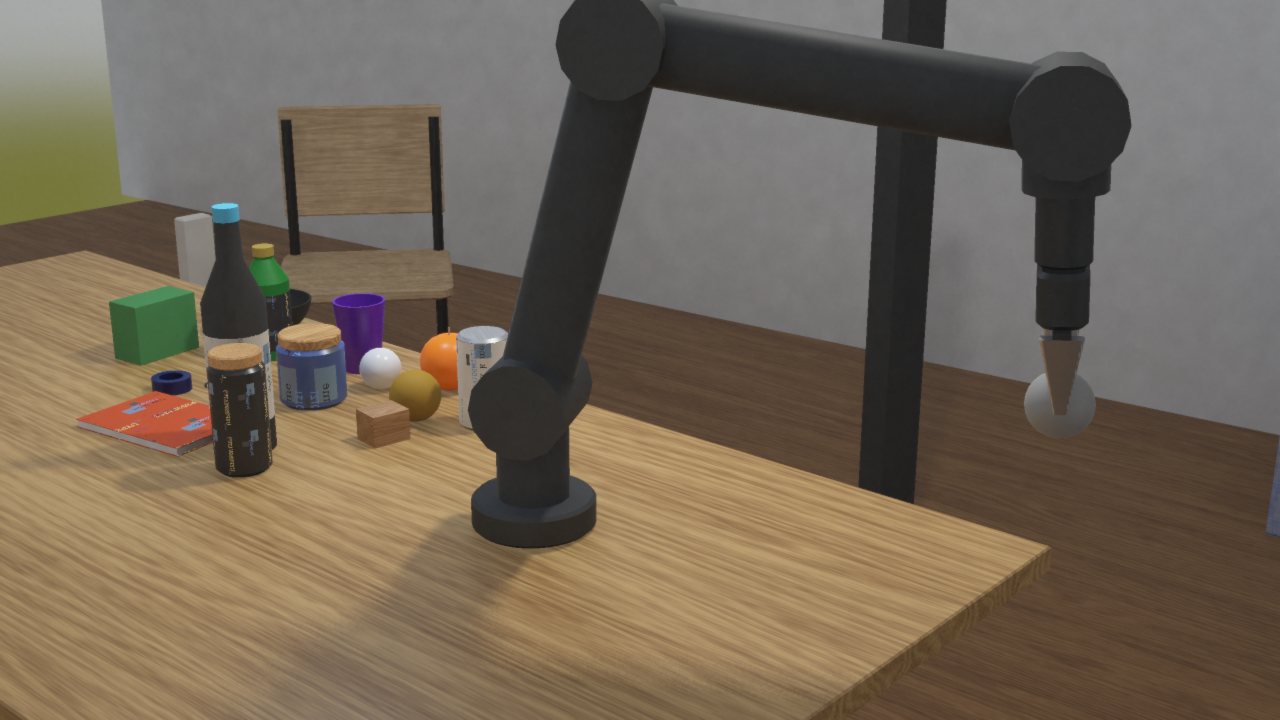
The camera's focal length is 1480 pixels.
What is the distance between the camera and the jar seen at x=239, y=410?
1.7 m
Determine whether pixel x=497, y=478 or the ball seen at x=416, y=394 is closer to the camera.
pixel x=497, y=478
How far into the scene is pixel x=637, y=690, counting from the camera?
1.3 m
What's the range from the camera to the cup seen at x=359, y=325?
2.1 m
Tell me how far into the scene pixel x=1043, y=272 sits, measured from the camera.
1.4 m
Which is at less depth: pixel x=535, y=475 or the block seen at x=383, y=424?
pixel x=535, y=475
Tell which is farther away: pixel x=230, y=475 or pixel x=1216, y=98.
pixel x=1216, y=98
